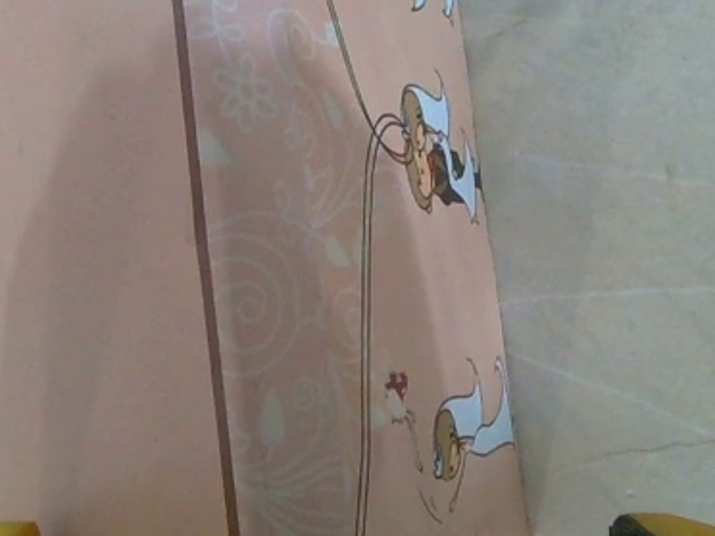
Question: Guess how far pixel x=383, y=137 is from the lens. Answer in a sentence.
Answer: From the lens, pixel x=383, y=137 is about 10.9 centimeters away.

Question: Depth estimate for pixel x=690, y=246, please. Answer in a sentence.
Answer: Relative to the camera, pixel x=690, y=246 sits at a depth of 13.4 centimeters.

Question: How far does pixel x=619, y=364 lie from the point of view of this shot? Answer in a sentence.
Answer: The z-distance from the camera to pixel x=619, y=364 is 14.0 centimeters.

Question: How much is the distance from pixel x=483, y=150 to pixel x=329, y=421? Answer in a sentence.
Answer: A string stretched from pixel x=483, y=150 to pixel x=329, y=421 would measure 8.2 centimeters.

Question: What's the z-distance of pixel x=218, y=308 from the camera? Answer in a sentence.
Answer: The distance between the lens and pixel x=218, y=308 is 7.7 centimeters.

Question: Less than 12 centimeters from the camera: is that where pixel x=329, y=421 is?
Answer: yes

